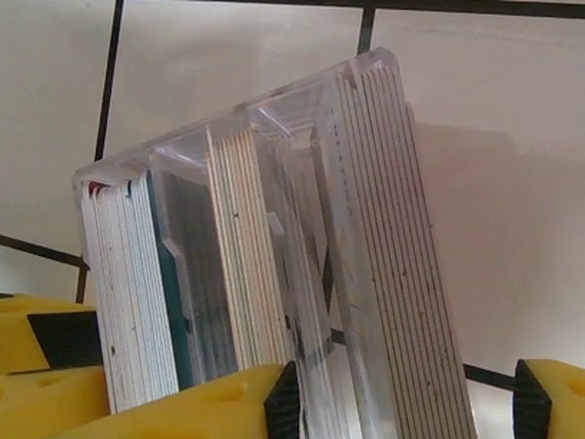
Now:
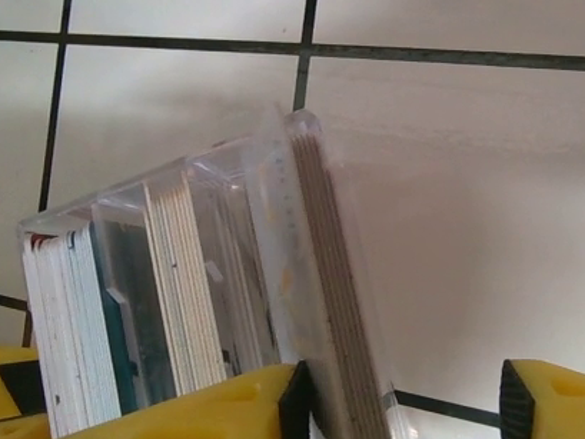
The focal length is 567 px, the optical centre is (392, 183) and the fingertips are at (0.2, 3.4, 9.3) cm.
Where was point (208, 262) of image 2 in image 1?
[270, 213]
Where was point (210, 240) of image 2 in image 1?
[271, 195]
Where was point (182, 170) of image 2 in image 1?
[245, 116]
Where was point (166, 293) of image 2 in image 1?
[227, 244]
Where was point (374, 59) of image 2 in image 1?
[444, 11]
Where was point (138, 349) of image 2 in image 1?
[192, 306]
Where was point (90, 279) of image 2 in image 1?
[147, 230]
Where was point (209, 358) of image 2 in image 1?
[270, 315]
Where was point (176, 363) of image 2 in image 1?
[236, 319]
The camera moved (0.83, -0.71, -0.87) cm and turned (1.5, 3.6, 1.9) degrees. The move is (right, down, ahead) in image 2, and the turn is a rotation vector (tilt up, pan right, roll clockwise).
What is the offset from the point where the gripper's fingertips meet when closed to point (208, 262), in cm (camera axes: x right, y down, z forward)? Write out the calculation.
Same point in image 1: (270, 213)
Lens distortion: small
Corrected for the turn = (270, 213) rotated by (-1.5, -3.6, -1.9) degrees = (233, 233)
Parallax in y = 233 - 262 = -29 px
Pixels from centre = 233 - 183 = 50 px
Depth = (focal length * move down - pixels from centre * move ahead) / parallax = (567 * (-0.71) - 50 * (-0.87)) / (-29) = (-402.57 - (-43.5)) / (-29) = -359.07 / (-29) = 12.4 cm
Right of the camera = (x - centre x) * depth / focal length = (208 - 392) * 12.4 / 567 = -4.0 cm
Down from the camera = (y - centre y) * depth / focal length = (262 - 183) * 12.4 / 567 = 1.7 cm
From the fingertips = (right, down, depth) - fingertips = (-4.0, 1.7, 12.4) - (0.2, 3.4, 9.3) = (-4.2, -1.7, 3.1) cm
Between the fingers? no
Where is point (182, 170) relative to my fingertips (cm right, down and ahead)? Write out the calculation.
Same point in image 1: (245, 116)
Lens distortion: small
Corrected for the turn = (245, 116) rotated by (-1.5, -3.6, -1.9) degrees = (205, 135)
Parallax in y = 135 - 170 = -35 px
Pixels from centre = 135 - 183 = -48 px
Depth = (focal length * move down - pixels from centre * move ahead) / parallax = (567 * (-0.71) - (-48) * (-0.87)) / (-35) = (-402.57 - 41.76) / (-35) = -444.33 / (-35) = 12.7 cm
Right of the camera = (x - centre x) * depth / focal length = (182 - 392) * 12.7 / 567 = -4.7 cm
Down from the camera = (y - centre y) * depth / focal length = (170 - 183) * 12.7 / 567 = -0.3 cm
From the fingertips = (right, down, depth) - fingertips = (-4.7, -0.3, 12.7) - (0.2, 3.4, 9.3) = (-4.9, -3.7, 3.4) cm
Between the fingers? no
